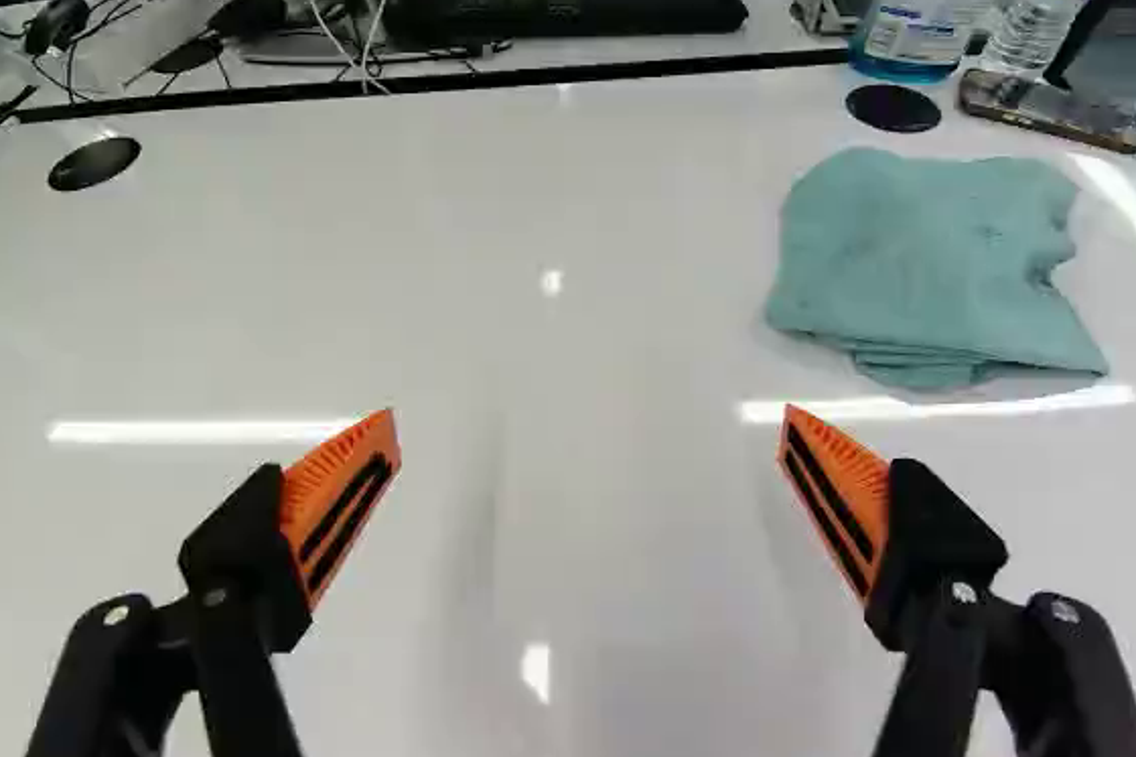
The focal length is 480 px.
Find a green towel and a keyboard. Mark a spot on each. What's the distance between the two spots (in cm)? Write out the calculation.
Green towel: at (917, 264), depth ≈ 31.6 cm
Keyboard: at (453, 13), depth ≈ 59.0 cm
Offset in the image plane ≈ 50.6 cm
Depth offset = 59.0 - 31.6 = 27.4 cm
Distance = sqrt(offset in the image plane^2 + depth offset^2) = sqrt(50.6^2 + 27.4^2) = 57.5 cm
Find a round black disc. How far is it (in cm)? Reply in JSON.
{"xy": [881, 104], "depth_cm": 49.8}
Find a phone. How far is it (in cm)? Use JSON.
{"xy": [1003, 98], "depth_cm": 47.9}
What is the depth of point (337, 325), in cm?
35.1
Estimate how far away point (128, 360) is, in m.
0.340
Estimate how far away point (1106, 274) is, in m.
0.353
